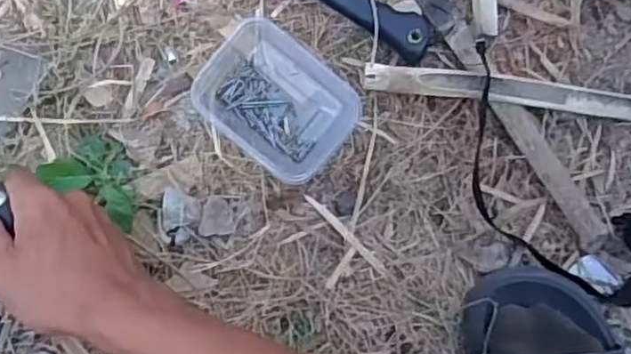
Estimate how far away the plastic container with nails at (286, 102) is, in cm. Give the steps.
Edge pixels: (213, 52), (338, 152)
Physical size ≈ 11.8 cm
Apparent size = sqrt((338 - 213)^2 + (152 - 52)^2) = 160 px
Focal length ≈ 670 px
Distance from the camera = focal length * physical size / apparent size = 670 * 11.8 / 160 = 49.4 cm
